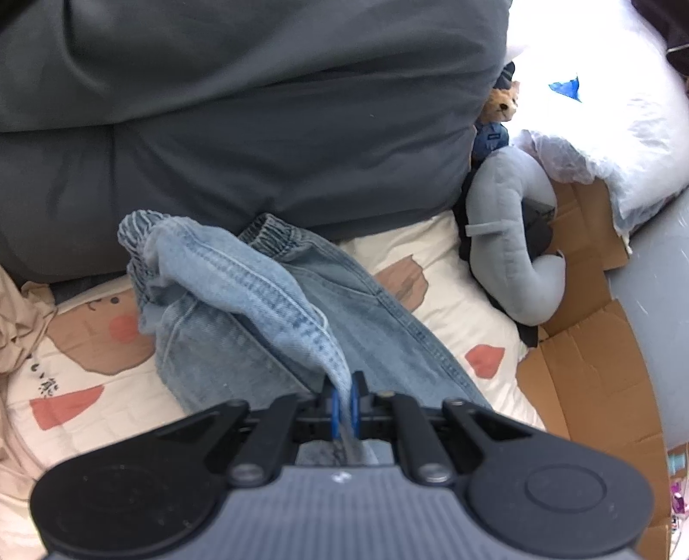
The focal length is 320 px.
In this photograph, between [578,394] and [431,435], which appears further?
[578,394]

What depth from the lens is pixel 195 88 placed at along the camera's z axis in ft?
0.652

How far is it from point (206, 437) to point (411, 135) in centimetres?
33.6

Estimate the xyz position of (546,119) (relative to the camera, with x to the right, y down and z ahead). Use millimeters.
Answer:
(346, -303, 393)

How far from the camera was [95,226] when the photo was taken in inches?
9.67

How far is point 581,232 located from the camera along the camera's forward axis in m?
0.453

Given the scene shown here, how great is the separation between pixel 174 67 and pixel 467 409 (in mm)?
287

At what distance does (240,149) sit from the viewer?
0.262 m

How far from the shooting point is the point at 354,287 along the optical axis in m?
0.378

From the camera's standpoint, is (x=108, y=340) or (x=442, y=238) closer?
(x=108, y=340)

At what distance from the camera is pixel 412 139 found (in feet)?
1.028

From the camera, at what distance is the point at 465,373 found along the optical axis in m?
0.392

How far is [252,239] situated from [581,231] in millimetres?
552

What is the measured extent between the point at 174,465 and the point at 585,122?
60.6 centimetres

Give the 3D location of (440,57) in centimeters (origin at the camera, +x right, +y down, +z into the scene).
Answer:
(9.9, -24.0, 23.9)

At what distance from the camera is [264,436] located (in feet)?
0.239

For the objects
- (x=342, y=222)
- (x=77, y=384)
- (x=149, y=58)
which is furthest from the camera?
(x=342, y=222)

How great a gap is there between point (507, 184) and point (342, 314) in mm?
287

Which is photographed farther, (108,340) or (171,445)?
(108,340)

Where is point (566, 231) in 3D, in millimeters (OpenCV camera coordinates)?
(417, -124, 477)

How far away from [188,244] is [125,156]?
0.187 m

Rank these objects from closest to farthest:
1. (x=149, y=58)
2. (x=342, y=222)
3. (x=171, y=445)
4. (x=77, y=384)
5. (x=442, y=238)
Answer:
1. (x=171, y=445)
2. (x=149, y=58)
3. (x=77, y=384)
4. (x=342, y=222)
5. (x=442, y=238)

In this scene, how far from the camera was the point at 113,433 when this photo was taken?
227 millimetres
